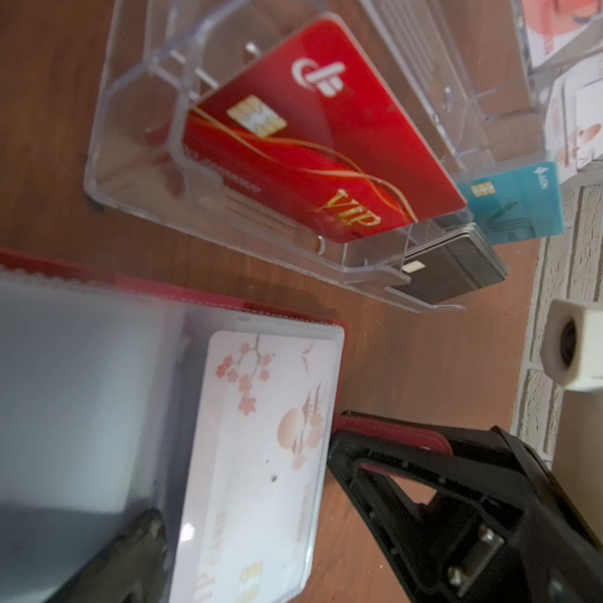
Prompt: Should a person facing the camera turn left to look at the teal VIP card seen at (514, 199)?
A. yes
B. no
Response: A

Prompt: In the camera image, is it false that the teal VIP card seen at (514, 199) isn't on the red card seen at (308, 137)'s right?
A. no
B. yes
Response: B

